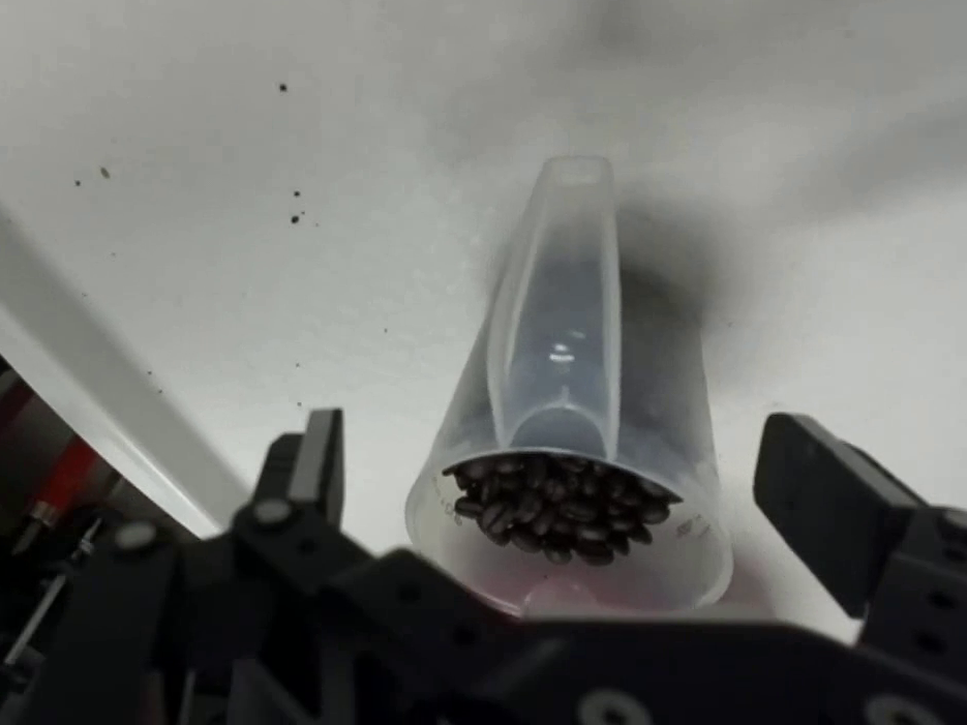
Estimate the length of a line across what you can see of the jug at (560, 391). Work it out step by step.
Actual size: about 7.8 cm
Edge pixels: (448, 408), (702, 371)
Apparent size = sqrt((702 - 448)^2 + (408 - 371)^2) = 257 px
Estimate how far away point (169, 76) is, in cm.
23.1
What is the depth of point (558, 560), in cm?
22.4
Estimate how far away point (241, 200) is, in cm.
25.8
